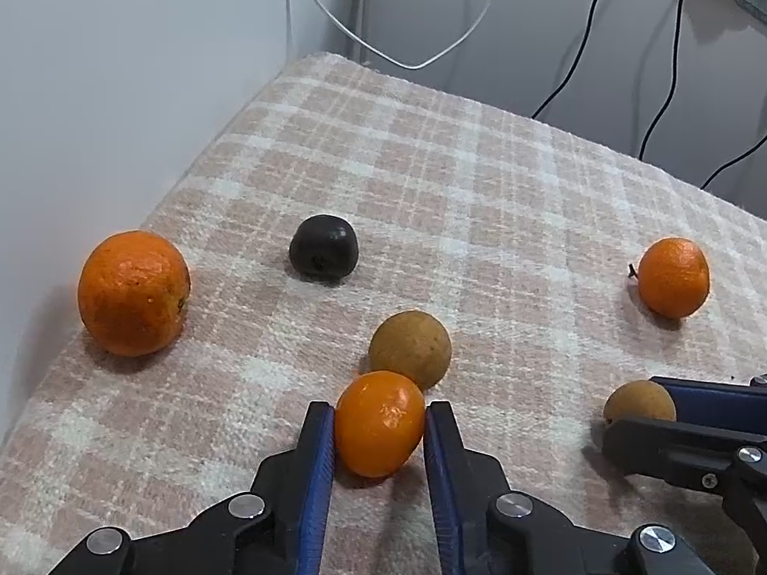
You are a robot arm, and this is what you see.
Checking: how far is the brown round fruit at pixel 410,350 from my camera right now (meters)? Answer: 0.138 m
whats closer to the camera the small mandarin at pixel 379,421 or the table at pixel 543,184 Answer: the small mandarin
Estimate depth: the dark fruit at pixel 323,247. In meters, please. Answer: 0.163 m
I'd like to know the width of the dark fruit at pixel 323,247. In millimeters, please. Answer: 25 mm
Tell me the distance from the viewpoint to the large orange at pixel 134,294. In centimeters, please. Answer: 11.9 cm
